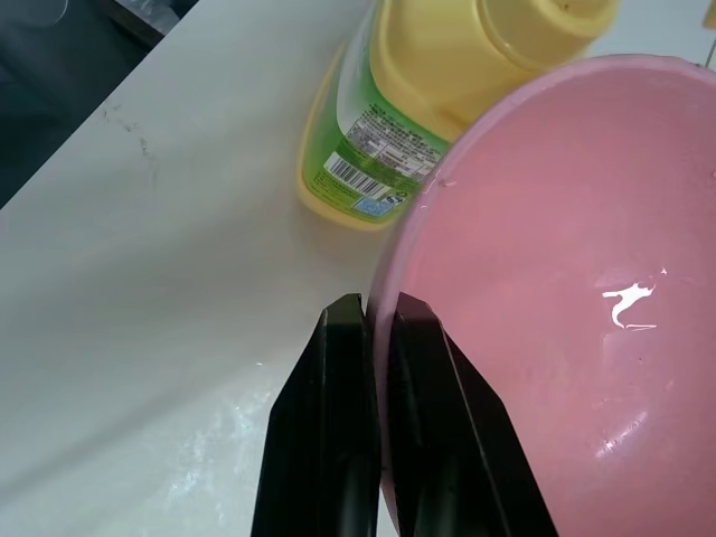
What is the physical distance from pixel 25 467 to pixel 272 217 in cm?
15.8

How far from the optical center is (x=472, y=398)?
6.6 centimetres

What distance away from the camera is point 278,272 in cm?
23.3

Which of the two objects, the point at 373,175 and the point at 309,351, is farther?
the point at 373,175

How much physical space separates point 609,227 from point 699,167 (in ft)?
0.089

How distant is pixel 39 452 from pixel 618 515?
0.228m

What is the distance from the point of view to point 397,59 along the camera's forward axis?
0.128m

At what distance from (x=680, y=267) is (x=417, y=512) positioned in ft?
0.423

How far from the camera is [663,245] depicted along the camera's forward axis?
13.8 cm

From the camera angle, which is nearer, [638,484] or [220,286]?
[638,484]

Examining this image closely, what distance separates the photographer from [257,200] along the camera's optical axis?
0.772 ft

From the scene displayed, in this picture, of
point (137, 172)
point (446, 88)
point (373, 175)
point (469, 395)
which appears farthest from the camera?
point (137, 172)

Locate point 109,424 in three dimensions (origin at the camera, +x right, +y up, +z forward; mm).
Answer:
(-112, -72, 201)

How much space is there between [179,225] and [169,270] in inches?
0.91

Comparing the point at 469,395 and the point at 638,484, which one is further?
the point at 638,484

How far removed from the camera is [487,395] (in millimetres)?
67

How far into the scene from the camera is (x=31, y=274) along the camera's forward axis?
0.653 ft

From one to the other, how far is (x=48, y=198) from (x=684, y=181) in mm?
249

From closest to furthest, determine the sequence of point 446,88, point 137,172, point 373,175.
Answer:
point 446,88, point 373,175, point 137,172

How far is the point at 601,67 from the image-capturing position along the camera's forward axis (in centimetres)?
8.6

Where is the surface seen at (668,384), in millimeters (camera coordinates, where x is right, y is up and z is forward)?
(107, -39, 147)

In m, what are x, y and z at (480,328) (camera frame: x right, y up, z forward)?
(0.039, -0.018, 0.133)

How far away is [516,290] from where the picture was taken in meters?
0.134
